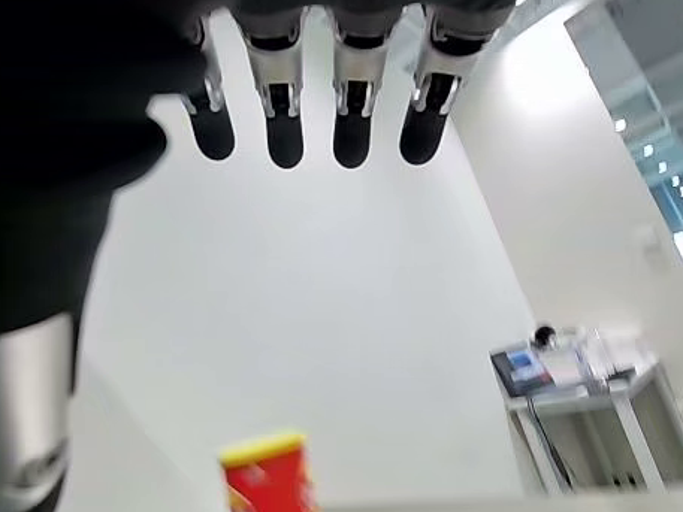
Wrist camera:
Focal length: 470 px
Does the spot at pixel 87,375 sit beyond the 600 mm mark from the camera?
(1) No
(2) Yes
(2) Yes
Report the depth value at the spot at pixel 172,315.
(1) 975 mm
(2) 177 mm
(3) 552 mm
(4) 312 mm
(1) 975 mm
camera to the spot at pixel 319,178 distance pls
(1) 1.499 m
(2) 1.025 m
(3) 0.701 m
(1) 1.499 m
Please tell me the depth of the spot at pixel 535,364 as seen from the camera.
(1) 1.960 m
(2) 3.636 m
(1) 1.960 m
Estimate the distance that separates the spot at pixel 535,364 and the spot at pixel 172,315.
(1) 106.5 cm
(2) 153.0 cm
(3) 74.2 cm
(2) 153.0 cm
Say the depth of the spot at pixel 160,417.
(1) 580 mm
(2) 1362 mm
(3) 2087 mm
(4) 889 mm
(4) 889 mm
